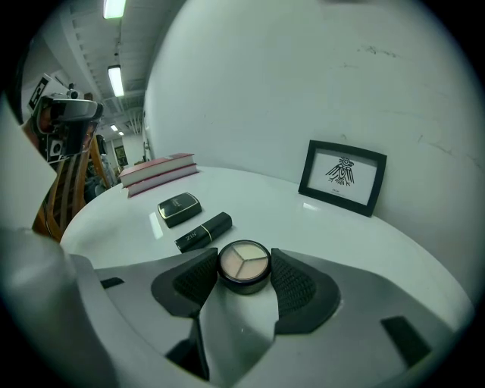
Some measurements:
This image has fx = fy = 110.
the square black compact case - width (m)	0.07
